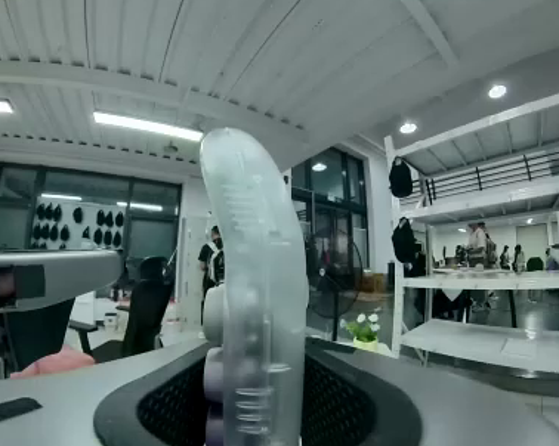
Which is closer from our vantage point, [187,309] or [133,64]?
[133,64]

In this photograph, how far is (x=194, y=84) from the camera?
199.5 cm

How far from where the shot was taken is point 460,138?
113.3cm

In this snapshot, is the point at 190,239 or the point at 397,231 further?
the point at 190,239

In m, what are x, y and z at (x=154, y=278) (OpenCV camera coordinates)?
(-0.750, 0.335, 1.202)

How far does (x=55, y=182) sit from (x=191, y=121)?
9.025 feet

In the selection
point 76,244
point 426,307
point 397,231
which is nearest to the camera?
point 397,231

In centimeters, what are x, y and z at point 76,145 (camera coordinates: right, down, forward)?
(-326.8, -130.1, 270.0)

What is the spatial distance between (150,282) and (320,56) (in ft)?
7.335

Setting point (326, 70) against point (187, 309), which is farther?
point (187, 309)

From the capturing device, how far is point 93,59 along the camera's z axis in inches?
55.03

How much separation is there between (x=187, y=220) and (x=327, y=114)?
8.503ft

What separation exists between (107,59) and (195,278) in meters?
3.027

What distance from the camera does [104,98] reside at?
193.1 cm

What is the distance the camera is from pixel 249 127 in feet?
8.161

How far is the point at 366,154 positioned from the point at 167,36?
23.154ft

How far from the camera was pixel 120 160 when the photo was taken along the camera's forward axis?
124.90 inches

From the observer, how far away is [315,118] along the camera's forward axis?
269.1cm

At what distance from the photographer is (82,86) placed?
1479 mm

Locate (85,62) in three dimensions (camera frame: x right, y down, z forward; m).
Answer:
(-1.779, -1.535, 1.384)

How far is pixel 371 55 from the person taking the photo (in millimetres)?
1676

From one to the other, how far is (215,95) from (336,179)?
524.8 cm

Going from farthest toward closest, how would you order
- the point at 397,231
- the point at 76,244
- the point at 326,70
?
the point at 76,244
the point at 326,70
the point at 397,231
